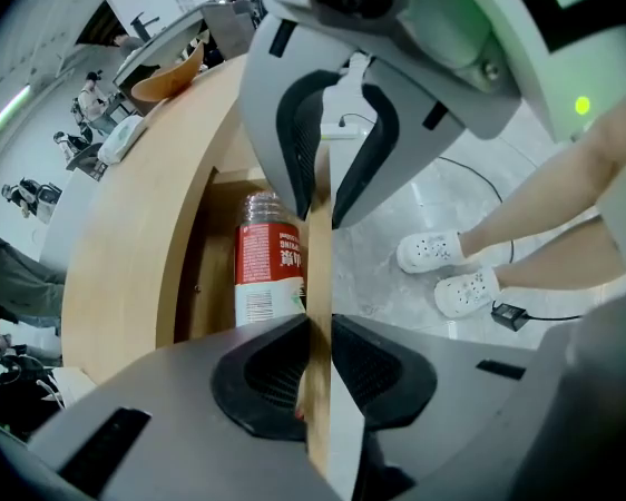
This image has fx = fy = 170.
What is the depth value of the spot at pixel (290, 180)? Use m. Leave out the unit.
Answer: 0.090
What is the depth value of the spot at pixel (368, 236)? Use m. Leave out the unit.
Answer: 0.525
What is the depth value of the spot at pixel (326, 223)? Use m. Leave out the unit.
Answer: 0.125
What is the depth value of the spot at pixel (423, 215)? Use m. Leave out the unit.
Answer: 0.511
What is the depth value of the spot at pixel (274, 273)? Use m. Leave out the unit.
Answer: 0.134
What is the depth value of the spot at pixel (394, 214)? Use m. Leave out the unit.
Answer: 0.530
